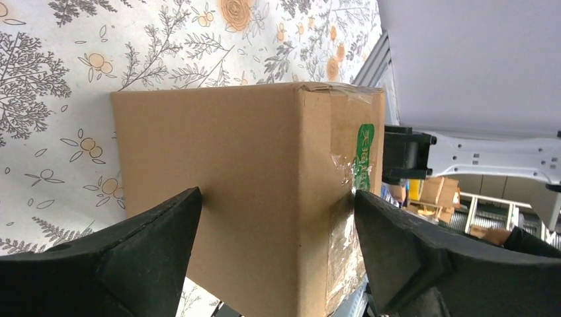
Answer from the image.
| gripper lateral delta to the green sticker at x=365, y=138 | 4.4 centimetres right. |
| depth reading for the box at x=275, y=145 | 10.8 centimetres. |
| camera range to the green sticker at x=365, y=138 | 14.4 centimetres. |
